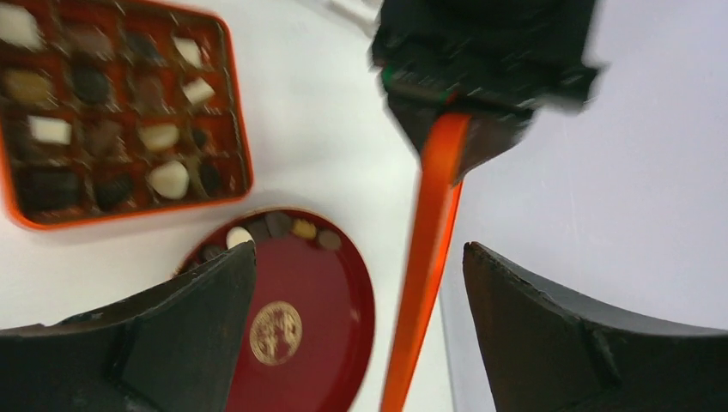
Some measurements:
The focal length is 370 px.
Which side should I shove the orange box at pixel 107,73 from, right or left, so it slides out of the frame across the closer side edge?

right

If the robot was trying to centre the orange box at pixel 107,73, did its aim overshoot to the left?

no

